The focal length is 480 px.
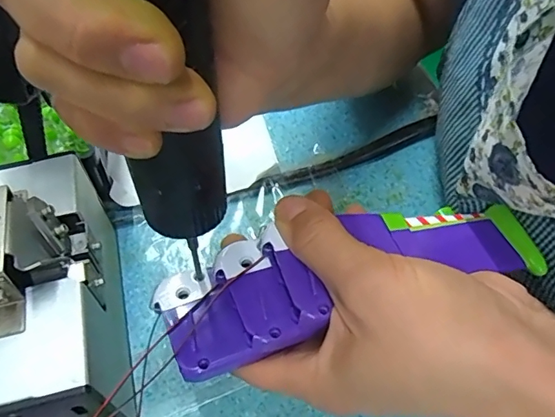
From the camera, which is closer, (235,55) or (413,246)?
(235,55)

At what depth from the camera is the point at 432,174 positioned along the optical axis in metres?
0.333

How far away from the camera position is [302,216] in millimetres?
197

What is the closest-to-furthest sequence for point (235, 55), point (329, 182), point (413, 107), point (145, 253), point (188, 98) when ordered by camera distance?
point (188, 98) < point (235, 55) < point (145, 253) < point (329, 182) < point (413, 107)

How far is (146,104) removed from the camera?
0.411ft

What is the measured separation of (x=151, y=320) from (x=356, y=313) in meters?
0.149

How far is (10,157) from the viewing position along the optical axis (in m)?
0.300

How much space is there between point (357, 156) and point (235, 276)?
6.56 inches

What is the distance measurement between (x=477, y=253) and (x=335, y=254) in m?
0.081

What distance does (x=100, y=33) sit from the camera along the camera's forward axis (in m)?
0.109

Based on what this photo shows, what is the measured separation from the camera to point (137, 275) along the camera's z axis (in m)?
0.289

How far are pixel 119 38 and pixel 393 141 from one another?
266 millimetres

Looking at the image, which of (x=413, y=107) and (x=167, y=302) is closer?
(x=167, y=302)

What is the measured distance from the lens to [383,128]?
1.201 feet

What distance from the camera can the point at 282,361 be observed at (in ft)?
0.645

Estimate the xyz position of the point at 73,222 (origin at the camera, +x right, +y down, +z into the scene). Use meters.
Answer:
(-0.097, 0.006, 0.223)

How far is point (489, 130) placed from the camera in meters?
0.187

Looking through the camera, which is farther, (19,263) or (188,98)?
(19,263)

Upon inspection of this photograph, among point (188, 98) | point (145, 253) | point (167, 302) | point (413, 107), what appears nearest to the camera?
point (188, 98)

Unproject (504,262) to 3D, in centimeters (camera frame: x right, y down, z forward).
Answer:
(10.1, 2.4, 21.8)

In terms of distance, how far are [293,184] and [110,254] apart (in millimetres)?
129

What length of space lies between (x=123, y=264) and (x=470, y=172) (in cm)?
20.4

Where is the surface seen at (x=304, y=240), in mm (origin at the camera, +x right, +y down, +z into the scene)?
(10, 13, 188)
